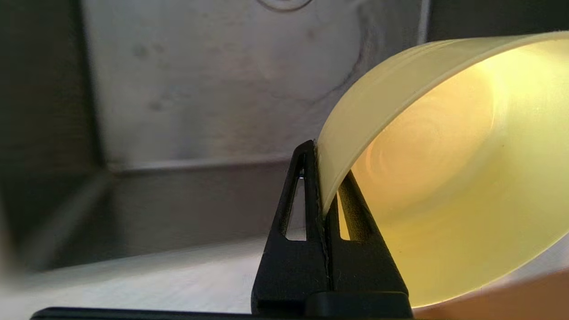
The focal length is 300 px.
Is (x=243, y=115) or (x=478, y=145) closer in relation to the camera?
(x=478, y=145)

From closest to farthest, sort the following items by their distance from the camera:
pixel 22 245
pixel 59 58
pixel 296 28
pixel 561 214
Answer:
pixel 561 214
pixel 22 245
pixel 59 58
pixel 296 28

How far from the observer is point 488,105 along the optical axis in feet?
0.465

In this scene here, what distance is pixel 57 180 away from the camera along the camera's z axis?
257mm

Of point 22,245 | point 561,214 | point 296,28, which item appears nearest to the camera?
point 561,214

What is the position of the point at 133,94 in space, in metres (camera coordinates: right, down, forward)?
(-0.186, -0.082, 0.368)

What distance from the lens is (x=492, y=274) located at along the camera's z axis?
13.0 cm

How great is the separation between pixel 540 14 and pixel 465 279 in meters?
0.338

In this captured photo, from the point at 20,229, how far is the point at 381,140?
24.2 centimetres

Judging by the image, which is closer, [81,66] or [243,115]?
[81,66]

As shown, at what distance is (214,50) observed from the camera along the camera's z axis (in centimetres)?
38.7

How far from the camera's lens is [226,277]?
237 mm

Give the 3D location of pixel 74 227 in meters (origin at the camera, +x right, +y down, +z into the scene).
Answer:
(-0.175, 0.057, 0.246)

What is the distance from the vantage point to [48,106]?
0.254 m

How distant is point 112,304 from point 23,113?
0.507 feet

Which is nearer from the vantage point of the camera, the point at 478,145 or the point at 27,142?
the point at 478,145

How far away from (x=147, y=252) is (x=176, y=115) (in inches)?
8.54

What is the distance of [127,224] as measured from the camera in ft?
0.850

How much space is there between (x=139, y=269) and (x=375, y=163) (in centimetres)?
18.1

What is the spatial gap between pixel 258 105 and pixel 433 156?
298 millimetres

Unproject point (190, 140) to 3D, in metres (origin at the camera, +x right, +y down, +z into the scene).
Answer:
(-0.126, -0.027, 0.401)

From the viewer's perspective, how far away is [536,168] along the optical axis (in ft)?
0.440

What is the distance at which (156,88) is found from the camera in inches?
14.78
